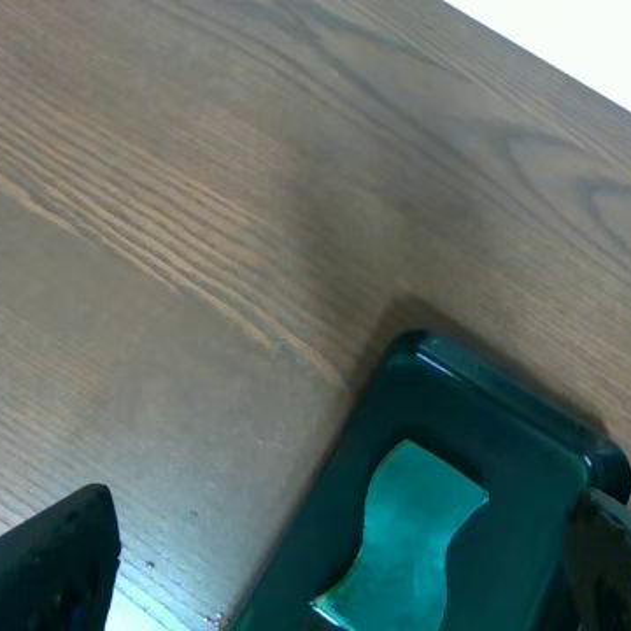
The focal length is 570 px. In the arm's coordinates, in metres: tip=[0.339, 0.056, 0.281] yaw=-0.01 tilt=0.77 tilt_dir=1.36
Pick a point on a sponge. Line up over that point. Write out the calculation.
Sponge: pixel (409, 526)
Spot straight below the gripper: (254, 495)
Error right in the image: about 0.094 m
Error up in the image: about -0.017 m
Image right, in the arm's axes = (cos(yaw), sin(yaw)) = (cos(-0.01), sin(-0.01)) = (1.000, -0.010)
Image up, in the arm's axes = (-sin(yaw), cos(yaw)) = (0.010, 1.000)
Move = error right * image right + error up * image up = 0.094 * (1.000, -0.010) + (-0.017) * (0.010, 1.000) = (0.094, -0.018) m
Target = tip + move = (0.339, 0.056) + (0.094, -0.018) = (0.433, 0.038) m
Distance to move = sqrt(0.094^2 + (-0.018)^2) = 0.096 m
Lined up before moving (within 0.02 m)? 0.096 >= 0.02, so no
